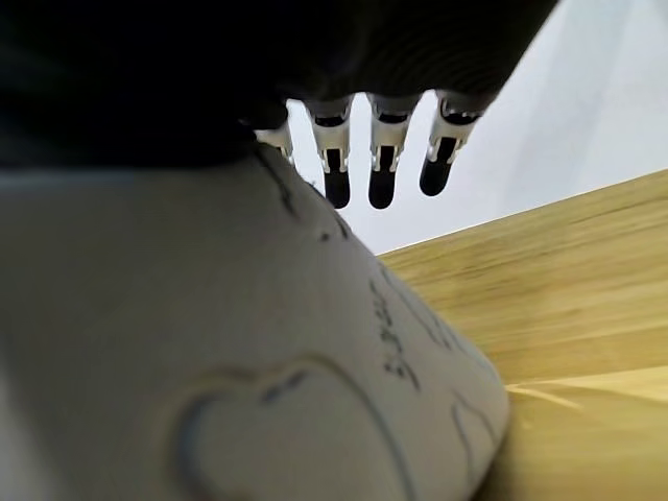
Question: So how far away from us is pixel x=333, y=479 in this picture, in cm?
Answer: About 5.5 cm.

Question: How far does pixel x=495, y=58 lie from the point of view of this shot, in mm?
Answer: About 80 mm.

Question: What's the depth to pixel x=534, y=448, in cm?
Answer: About 10.0 cm.

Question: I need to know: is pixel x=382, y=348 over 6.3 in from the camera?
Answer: No.

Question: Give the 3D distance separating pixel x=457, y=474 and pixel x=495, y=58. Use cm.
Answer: About 10.3 cm.

